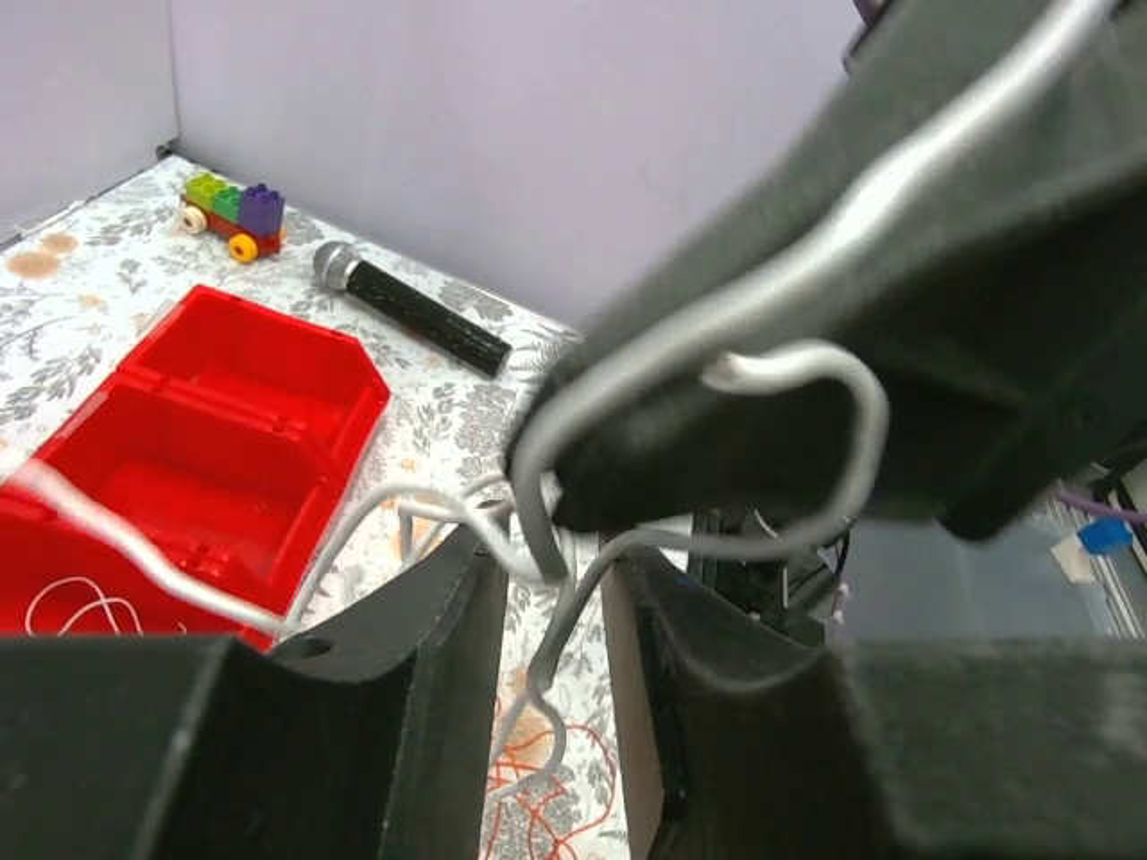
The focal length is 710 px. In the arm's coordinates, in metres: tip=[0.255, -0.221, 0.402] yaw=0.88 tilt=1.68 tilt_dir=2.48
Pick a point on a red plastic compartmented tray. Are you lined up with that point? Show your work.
Red plastic compartmented tray: pixel (224, 434)
Where the gripper would land if lowered straight down: below the image
Gap right in the image ≈ -0.159 m
Gap up in the image ≈ 0.280 m
Image right, in the arm's axes = (cos(yaw), sin(yaw)) = (cos(0.88), sin(0.88)) = (0.637, 0.771)
Image up, in the arm's axes = (-sin(yaw), cos(yaw)) = (-0.771, 0.637)
Move = gap right × image right + gap up × image up = -0.159 × (0.637, 0.771) + 0.280 × (-0.771, 0.637) = (-0.317, 0.056) m
New position = tip + move = (0.255, -0.221) + (-0.317, 0.056) = (-0.062, -0.165) m
Length of the move = √((-0.317)² + 0.056²) = 0.322 m
Lined up (within 0.02 m)? 0.322 ≥ 0.02, so no
